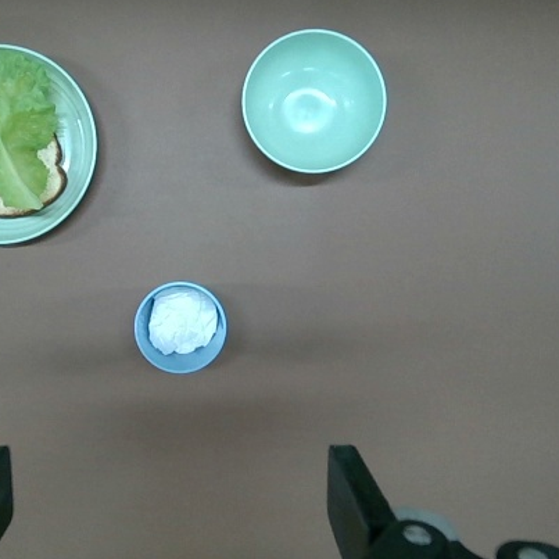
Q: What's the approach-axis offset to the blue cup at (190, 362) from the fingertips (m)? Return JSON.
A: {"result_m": 0.349}
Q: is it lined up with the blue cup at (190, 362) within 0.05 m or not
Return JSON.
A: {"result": false}
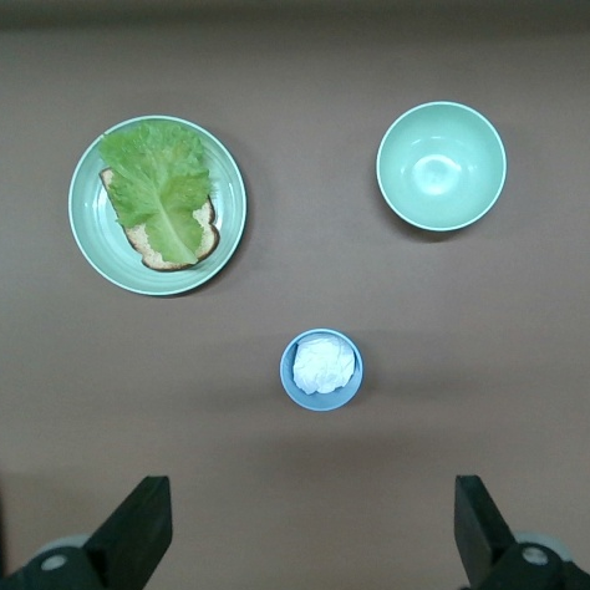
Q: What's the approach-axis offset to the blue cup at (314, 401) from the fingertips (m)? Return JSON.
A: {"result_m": 0.350}
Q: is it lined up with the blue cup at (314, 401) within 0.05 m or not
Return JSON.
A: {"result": false}
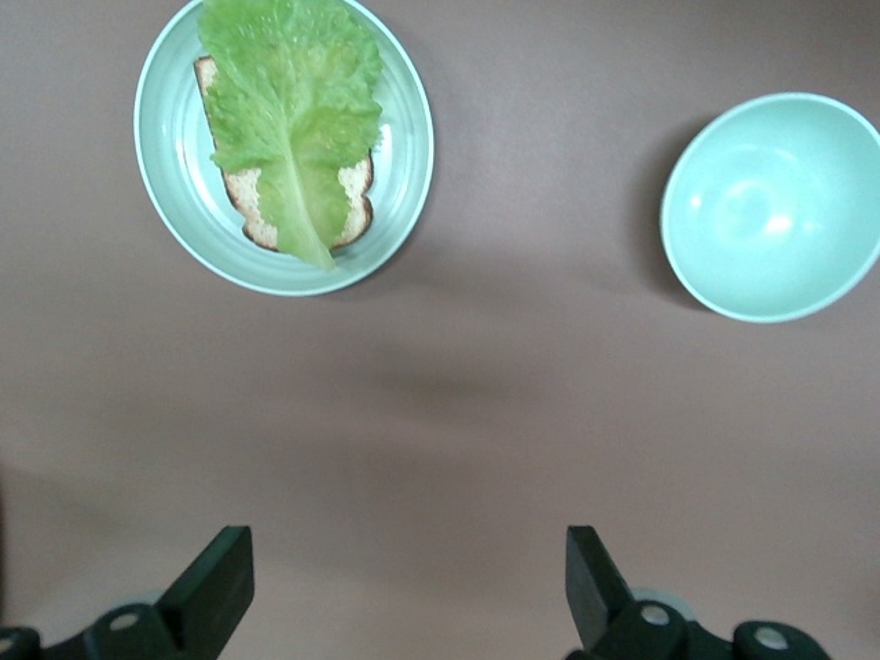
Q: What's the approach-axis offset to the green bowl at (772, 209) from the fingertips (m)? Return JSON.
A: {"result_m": 0.205}
